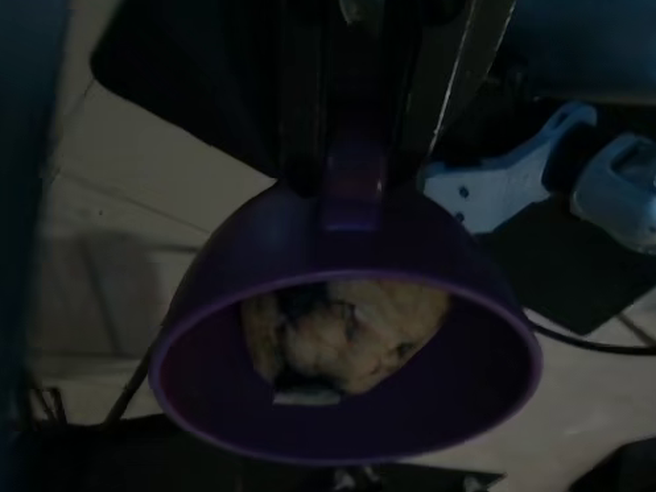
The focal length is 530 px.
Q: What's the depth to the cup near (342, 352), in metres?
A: 0.129 m
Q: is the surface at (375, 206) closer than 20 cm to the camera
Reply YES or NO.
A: YES
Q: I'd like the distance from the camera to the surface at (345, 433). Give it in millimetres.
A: 153 mm
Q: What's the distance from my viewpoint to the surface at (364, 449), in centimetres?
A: 14.9 cm
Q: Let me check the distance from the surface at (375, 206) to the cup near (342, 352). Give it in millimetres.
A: 55 mm
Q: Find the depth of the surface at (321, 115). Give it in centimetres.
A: 7.6 cm
